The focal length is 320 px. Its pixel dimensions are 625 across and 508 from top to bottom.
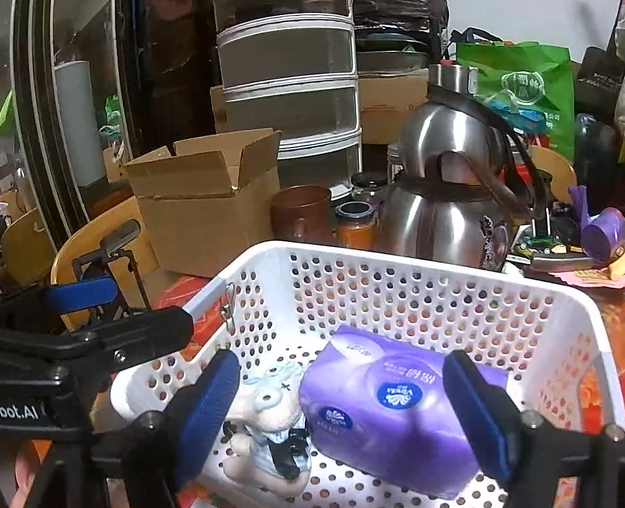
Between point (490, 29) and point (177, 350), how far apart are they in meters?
1.34

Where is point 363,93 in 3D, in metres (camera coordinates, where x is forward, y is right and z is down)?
(0.795, 0.133, -0.445)

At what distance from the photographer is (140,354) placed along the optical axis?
100 millimetres

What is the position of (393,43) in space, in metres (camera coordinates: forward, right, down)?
(0.684, 0.198, -0.557)

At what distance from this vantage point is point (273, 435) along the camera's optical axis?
6.92 inches

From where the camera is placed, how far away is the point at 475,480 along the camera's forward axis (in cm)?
17.6

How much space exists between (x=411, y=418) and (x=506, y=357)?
0.493ft

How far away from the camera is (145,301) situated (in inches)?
15.37

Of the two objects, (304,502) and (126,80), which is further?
(126,80)

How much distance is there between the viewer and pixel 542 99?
0.64 metres

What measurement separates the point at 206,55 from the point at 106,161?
37.95 inches

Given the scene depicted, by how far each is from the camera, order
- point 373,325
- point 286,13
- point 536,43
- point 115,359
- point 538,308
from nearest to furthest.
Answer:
point 115,359, point 538,308, point 373,325, point 286,13, point 536,43

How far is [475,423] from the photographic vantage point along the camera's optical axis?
77 mm

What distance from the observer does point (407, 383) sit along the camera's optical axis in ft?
0.55

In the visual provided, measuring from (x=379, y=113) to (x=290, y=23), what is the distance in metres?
0.49

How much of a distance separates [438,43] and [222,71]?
0.62m

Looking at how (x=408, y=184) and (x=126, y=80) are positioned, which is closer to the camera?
(x=408, y=184)

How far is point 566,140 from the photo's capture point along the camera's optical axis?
0.66 metres

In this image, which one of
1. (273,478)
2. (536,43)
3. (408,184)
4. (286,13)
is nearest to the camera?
(273,478)

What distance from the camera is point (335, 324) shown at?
0.31 m

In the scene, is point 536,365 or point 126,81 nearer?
point 536,365

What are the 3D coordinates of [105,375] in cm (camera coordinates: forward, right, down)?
(7.9, -6.6, 3.6)

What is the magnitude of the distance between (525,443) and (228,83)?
566 millimetres
